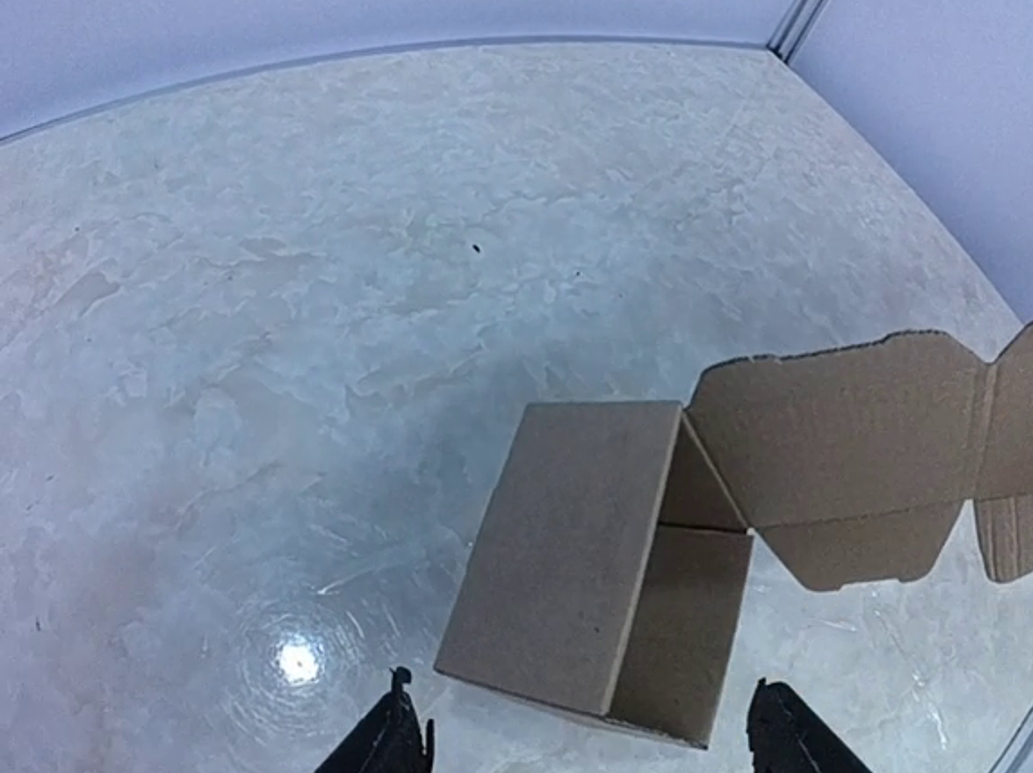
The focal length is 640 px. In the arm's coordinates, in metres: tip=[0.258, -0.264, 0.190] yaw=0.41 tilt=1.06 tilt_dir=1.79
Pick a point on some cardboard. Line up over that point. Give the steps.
Cardboard: at (831, 463)
Where the gripper would land: (452, 745)
Gap right in the image ≈ 0.112 m
Gap up in the image ≈ 0.088 m
Image right, in the arm's axes = (cos(yaw), sin(yaw)) = (cos(0.41), sin(0.41)) = (0.917, 0.399)
Image up, in the arm's axes = (-sin(yaw), cos(yaw)) = (-0.399, 0.917)
Move = gap right × image right + gap up × image up = 0.112 × (0.917, 0.399) + 0.088 × (-0.399, 0.917) = (0.068, 0.125) m
Goal = tip + move = (0.258, -0.264) + (0.068, 0.125) = (0.326, -0.139) m
Distance to move = √(0.068² + 0.125²) = 0.142 m
Lined up already (within 0.02 m)? 0.142 ≥ 0.02, so no
